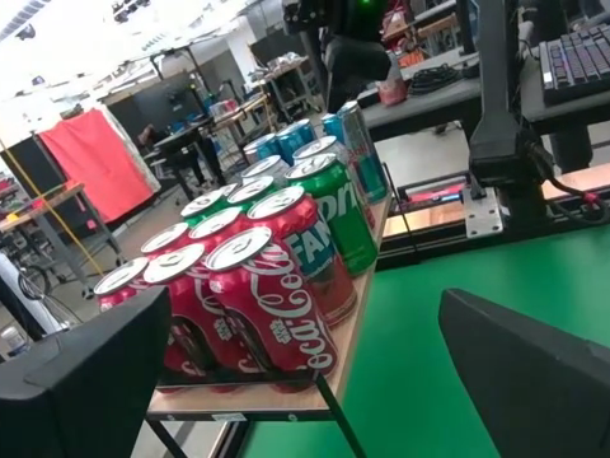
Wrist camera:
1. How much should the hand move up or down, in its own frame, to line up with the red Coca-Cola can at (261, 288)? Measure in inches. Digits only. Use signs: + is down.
2.9
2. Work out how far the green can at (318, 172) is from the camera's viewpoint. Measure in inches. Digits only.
15.2
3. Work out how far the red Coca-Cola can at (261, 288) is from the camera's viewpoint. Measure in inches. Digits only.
11.0
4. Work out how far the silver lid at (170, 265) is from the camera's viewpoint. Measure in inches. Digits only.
12.9
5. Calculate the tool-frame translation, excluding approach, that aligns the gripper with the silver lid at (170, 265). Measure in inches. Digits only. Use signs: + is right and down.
[-3.5, 3.2]
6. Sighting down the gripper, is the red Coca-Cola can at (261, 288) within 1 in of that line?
No
